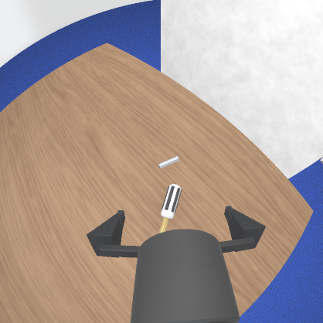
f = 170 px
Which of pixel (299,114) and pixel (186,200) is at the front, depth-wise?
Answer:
pixel (186,200)
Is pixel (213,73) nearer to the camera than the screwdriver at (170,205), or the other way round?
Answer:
the screwdriver at (170,205)
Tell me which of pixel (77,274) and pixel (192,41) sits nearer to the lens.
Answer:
pixel (77,274)
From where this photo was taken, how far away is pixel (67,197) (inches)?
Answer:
about 10.3 in
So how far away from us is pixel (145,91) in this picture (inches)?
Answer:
about 14.6 in
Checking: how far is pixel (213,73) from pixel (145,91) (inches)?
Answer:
about 14.7 in
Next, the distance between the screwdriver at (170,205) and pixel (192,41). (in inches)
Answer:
about 24.8 in
